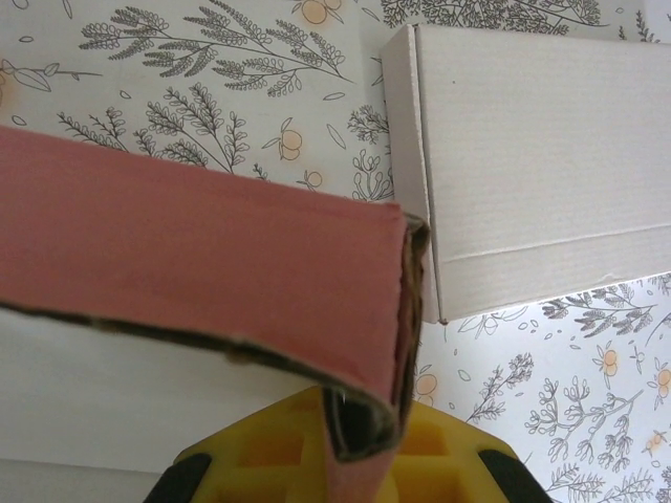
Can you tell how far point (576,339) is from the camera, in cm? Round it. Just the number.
25

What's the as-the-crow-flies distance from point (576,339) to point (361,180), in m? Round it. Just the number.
0.17

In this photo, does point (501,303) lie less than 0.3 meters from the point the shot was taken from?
yes

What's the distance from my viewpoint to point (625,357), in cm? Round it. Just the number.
27

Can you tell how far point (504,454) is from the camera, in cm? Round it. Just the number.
6

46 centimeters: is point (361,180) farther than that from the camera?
no

